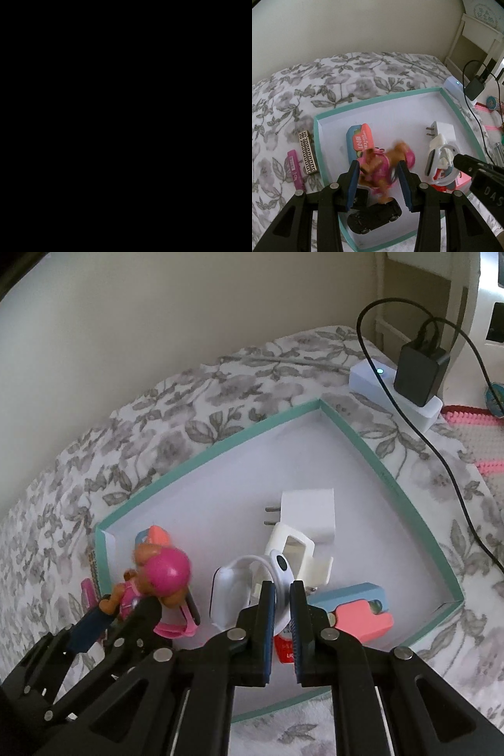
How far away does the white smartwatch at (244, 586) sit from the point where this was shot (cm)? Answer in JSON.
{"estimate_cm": 14.6}
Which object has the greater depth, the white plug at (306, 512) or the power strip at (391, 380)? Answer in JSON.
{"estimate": "power strip"}
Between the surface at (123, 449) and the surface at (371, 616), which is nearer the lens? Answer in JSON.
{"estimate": "surface at (371, 616)"}
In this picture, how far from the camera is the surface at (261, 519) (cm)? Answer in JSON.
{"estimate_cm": 21.8}
